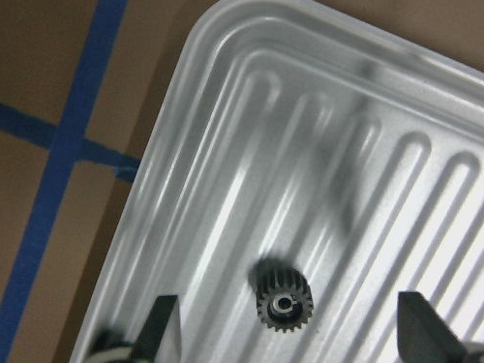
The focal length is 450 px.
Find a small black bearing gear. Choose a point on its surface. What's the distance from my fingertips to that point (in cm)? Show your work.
Where the fingertips would meet: at (287, 314), depth ≈ 16.0 cm
Small black bearing gear: at (285, 304), depth ≈ 17.0 cm
Ahead = object depth − fingertip depth = 17.0 − 16.0 = 1.0 cm
Right of the fingertips ≈ 0.0 cm
Down from the fingertips ≈ 0.0 cm
Straight-line distance = √(ahead² + right² + down²) = √(1.0² + 0.0² + 0.0²) = 1.0 cm
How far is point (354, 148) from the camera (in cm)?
16.6
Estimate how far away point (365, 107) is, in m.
0.163
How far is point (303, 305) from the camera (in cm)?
16.6
